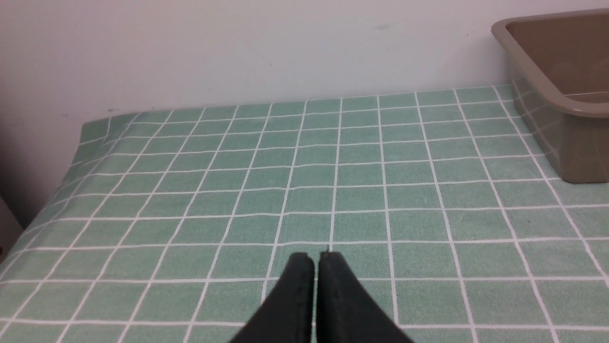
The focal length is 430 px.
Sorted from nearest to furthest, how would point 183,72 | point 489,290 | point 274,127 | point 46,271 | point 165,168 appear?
point 489,290 < point 46,271 < point 165,168 < point 274,127 < point 183,72

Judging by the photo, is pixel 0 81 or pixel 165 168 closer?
pixel 165 168

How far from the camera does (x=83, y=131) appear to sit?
1.993ft

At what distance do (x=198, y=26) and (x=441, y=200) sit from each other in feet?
1.175

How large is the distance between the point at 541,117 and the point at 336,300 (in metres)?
0.390

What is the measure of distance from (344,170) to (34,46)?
17.42 inches

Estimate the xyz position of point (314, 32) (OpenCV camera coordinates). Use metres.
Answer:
(0.010, -0.176, 0.526)

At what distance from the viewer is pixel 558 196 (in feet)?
1.220

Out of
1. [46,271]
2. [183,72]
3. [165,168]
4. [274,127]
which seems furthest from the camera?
[183,72]

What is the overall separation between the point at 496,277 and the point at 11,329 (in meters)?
0.357

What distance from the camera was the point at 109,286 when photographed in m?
0.343

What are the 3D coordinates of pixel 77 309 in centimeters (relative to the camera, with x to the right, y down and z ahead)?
(-17.4, 10.1, 32.8)

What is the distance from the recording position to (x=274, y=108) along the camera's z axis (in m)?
0.565

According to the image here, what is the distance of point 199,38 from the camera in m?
0.541

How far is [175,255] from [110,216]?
3.87 inches

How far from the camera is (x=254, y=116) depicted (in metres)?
0.554

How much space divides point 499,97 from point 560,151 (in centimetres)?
17.2

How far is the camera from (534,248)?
0.328m

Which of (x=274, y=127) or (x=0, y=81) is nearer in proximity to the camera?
(x=274, y=127)

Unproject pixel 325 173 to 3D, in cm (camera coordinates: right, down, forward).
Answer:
(1.9, -0.3, 43.5)

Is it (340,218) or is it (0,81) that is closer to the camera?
(340,218)

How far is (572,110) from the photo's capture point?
30.8 centimetres

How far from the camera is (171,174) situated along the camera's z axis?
46.4 cm
